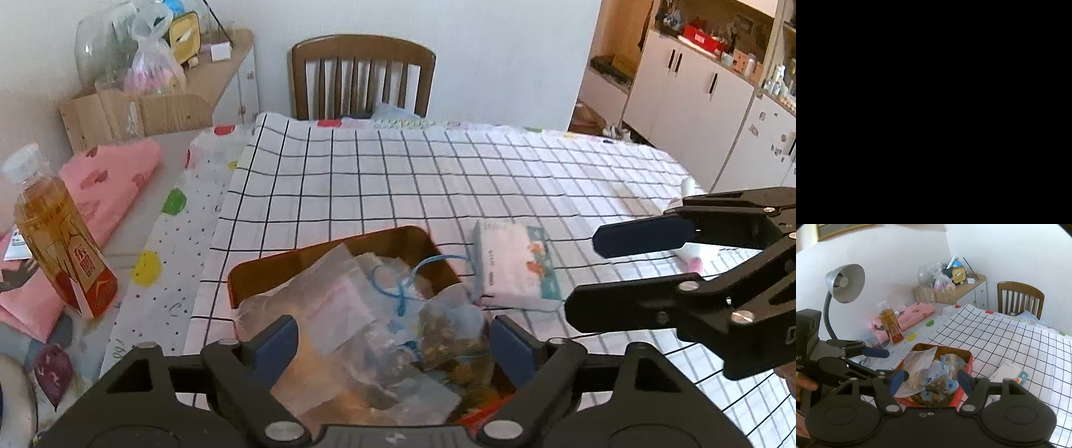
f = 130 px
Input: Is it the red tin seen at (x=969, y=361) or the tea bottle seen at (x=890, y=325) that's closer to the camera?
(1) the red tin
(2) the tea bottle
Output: 1
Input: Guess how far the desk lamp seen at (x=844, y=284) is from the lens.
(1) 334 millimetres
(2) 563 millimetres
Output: 1
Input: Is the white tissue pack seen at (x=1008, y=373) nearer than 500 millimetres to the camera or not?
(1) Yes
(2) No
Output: 1
